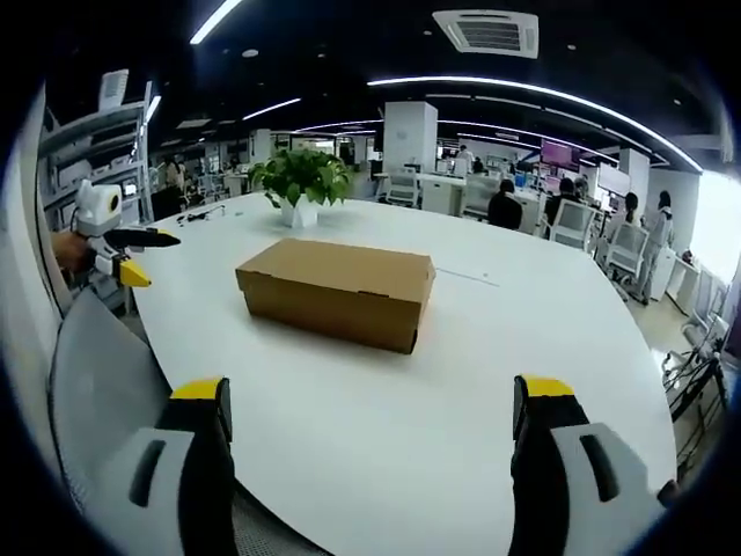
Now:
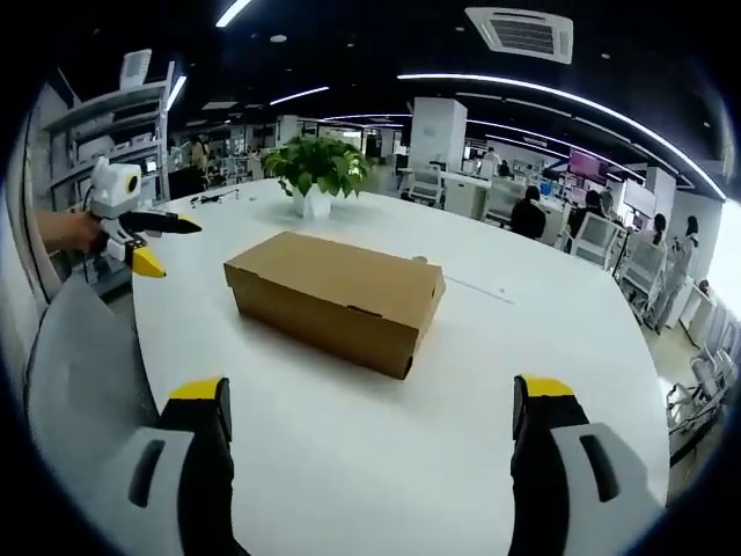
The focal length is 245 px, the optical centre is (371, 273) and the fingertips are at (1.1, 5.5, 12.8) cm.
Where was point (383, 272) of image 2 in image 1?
[382, 264]
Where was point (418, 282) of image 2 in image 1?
[412, 268]
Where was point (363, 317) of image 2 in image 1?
[371, 300]
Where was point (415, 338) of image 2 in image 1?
[418, 312]
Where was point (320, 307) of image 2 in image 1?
[330, 297]
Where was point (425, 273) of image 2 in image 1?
[417, 262]
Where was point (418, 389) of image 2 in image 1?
[423, 363]
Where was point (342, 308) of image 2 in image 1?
[352, 294]
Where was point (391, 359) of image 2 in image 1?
[398, 336]
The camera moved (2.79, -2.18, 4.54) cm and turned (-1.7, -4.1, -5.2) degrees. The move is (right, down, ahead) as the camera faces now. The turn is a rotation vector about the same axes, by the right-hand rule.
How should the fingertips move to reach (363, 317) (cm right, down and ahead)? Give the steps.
Same point in image 1: (371, 300)
Lens distortion: small
Without the rotation = (371, 300) rotated by (1.7, 4.1, 5.2) degrees = (386, 293)
Parallax in y = 293 - 317 = -24 px
Pixels from centre = 293 - 273 = 20 px
Depth = (focal length × move down - pixels from centre × move ahead) / parallax = (245 × (-2.18) - 20 × 4.54) / (-24) = (-534.1 - 90.8) / (-24) = -624.9 / (-24) = 26.0 cm
Right of the camera = (x - centre x) × depth / focal length = (363 - 371) × 26.0 / 245 = -0.8 cm
Down from the camera = (y - centre y) × depth / focal length = (317 - 273) × 26.0 / 245 = 4.7 cm
From the fingertips = (right, down, depth) - fingertips = (-0.8, 4.7, 26.0) - (1.1, 5.5, 12.8) = (-1.9, -0.8, 13.2) cm
Would closing now pinch that exact spot? no
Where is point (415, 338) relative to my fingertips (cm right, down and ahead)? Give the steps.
Same point in image 1: (418, 312)
Lens distortion: small
Without the rotation = (418, 312) rotated by (1.7, 4.1, 5.2) degrees = (433, 310)
Parallax in y = 310 - 338 = -28 px
Pixels from centre = 310 - 273 = 37 px
Depth = (focal length × move down - pixels from centre × move ahead) / parallax = (245 × (-2.18) - 37 × 4.54) / (-28) = (-534.1 - 167.98) / (-28) = -702.08 / (-28) = 25.1 cm
Right of the camera ≈ 4.7 cm
Down from the camera ≈ 6.9 cm
From the fingertips = (right, down, depth) - fingertips = (4.7, 6.9, 25.1) - (1.1, 5.5, 12.8) = (3.6, 1.4, 12.3) cm
Would closing now pinch that exact spot? no
